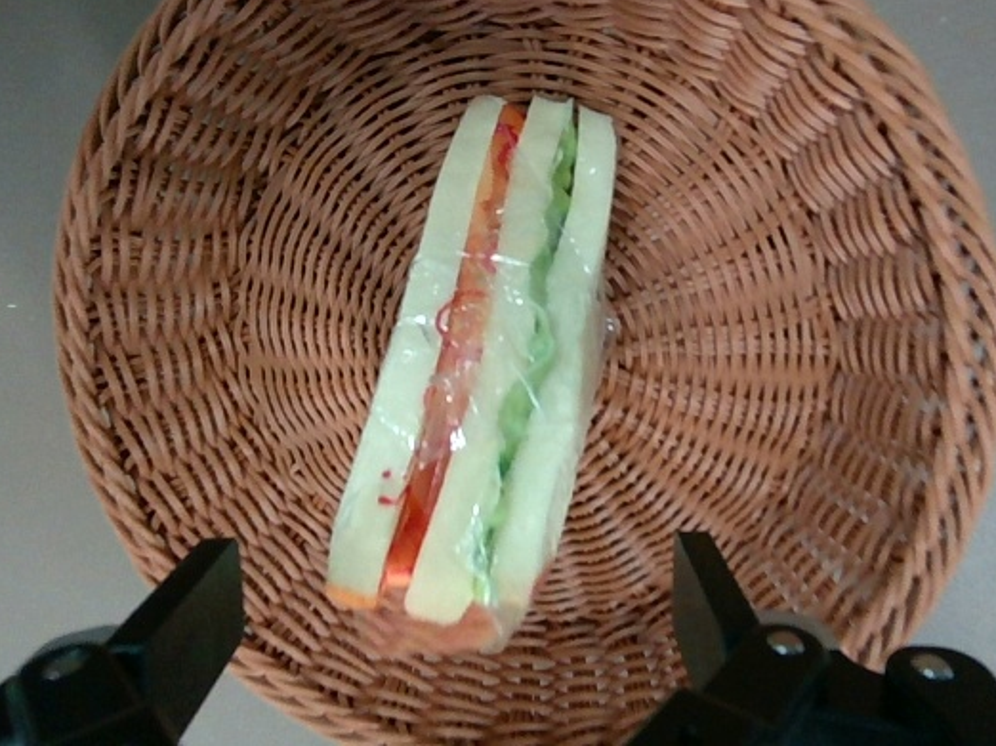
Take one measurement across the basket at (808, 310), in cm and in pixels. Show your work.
Actual size ≈ 29.1 cm
Edge pixels: (75, 433), (967, 163)
Size in pixels = sqrt((967 - 75)^2 + (433 - 163)^2) = 932 px
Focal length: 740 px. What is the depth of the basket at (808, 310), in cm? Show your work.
Depth = focal length * actual size / size in pixels = 740 * 29.1 / 932 = 23.1 cm
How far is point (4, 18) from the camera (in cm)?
28.3
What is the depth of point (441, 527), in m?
0.156
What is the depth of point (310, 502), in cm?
29.1
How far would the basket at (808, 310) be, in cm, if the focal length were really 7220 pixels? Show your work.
Depth = focal length * actual size / size in pixels = 7220 * 29.1 / 932 = 225.4 cm
